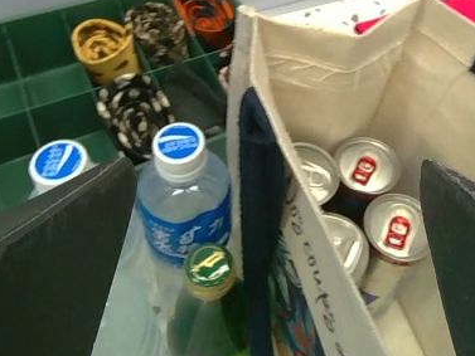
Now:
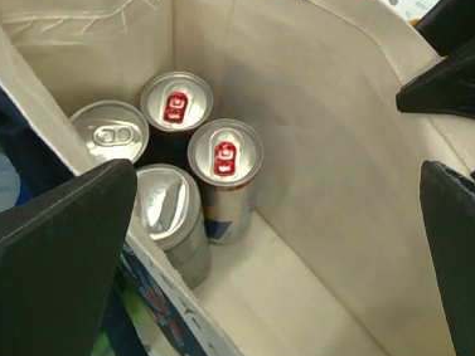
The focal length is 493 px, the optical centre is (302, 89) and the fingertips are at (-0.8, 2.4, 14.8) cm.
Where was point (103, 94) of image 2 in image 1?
[309, 138]
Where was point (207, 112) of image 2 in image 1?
[390, 184]
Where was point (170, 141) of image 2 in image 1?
[349, 198]
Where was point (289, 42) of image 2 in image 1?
out of view
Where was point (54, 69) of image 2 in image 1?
[283, 104]
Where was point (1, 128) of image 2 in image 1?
[250, 137]
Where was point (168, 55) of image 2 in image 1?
[366, 122]
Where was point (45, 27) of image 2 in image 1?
[294, 67]
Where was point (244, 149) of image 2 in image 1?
[416, 230]
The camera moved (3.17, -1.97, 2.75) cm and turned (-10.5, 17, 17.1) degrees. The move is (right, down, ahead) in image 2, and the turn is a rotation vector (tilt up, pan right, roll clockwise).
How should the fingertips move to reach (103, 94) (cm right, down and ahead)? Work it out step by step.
Match in image 1: (309, 138)
Lens distortion: small
Corrected for the turn = (309, 138) rotated by (10.5, -17, -17.1) degrees = (162, 66)
Disparity in x = 162 - 103 = 59 px
Pixels from centre = 162 - 302 = -140 px
Depth = (focal length * move right - pixels from centre * move ahead) / disparity = (493 * 3.17 - (-140) * 2.75) / 59 = (1562.81 - (-385)) / 59 = 1947.81 / 59 = 33.0 cm
Right of the camera = (x - centre x) * depth / focal length = (103 - 302) * 33.0 / 493 = -13.3 cm
Down from the camera = (y - centre y) * depth / focal length = (94 - 89) * 33.0 / 493 = 0.3 cm
Offset = (right, down, depth) - fingertips = (-13.3, 0.3, 33.0) - (-0.8, 2.4, 14.8) = (-12.5, -2.1, 18.2) cm
If I closed now, would that point be between the fingertips? no
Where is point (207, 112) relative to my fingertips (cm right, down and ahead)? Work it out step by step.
Match in image 1: (390, 184)
Lens distortion: small
Corrected for the turn = (390, 184) rotated by (10.5, -17, -17.1) degrees = (254, 85)
Disparity in x = 254 - 207 = 47 px
Pixels from centre = 254 - 302 = -48 px
Depth = (focal length * move right - pixels from centre * move ahead) / disparity = (493 * 3.17 - (-48) * 2.75) / 47 = (1562.81 - (-132)) / 47 = 1694.81 / 47 = 36.1 cm
Right of the camera = (x - centre x) * depth / focal length = (207 - 302) * 36.1 / 493 = -7.0 cm
Down from the camera = (y - centre y) * depth / focal length = (112 - 89) * 36.1 / 493 = 1.7 cm
Offset = (right, down, depth) - fingertips = (-7.0, 1.7, 36.1) - (-0.8, 2.4, 14.8) = (-6.2, -0.7, 21.3) cm
If I closed now, would that point be between the fingertips? no
